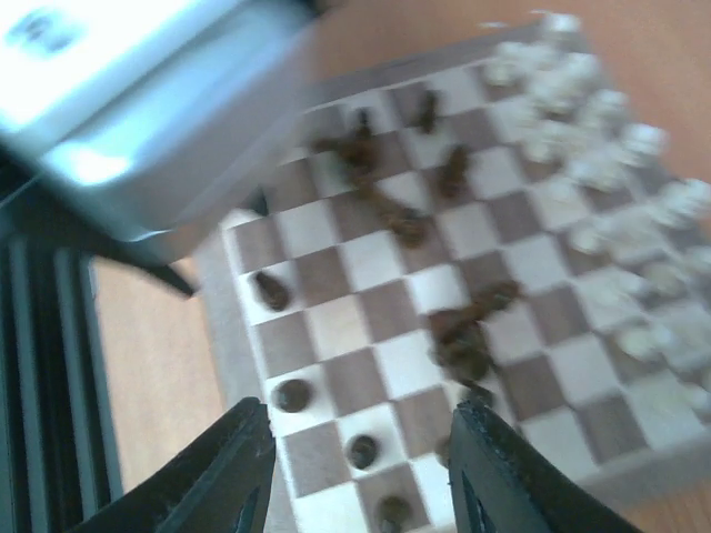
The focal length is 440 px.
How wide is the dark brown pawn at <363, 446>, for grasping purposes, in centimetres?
1.5 centimetres
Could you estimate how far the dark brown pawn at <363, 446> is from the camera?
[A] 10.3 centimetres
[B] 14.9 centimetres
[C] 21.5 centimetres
C
